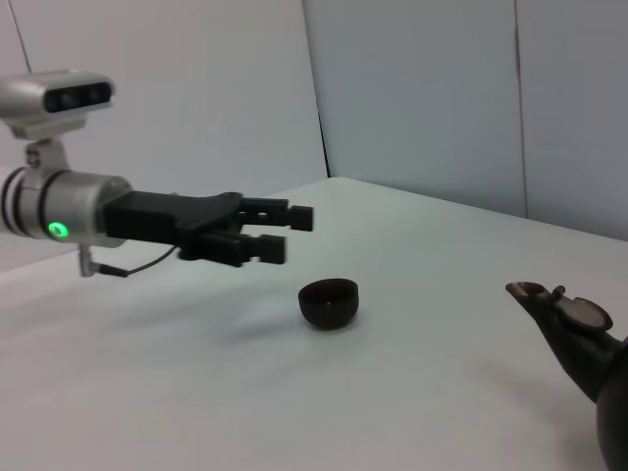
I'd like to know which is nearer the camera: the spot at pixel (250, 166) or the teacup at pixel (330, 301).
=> That's the teacup at pixel (330, 301).
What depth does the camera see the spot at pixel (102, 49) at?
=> The depth is 77.9 cm.
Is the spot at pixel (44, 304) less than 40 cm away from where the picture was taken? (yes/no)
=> No.
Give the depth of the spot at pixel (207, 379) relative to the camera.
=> Its depth is about 44.7 cm.
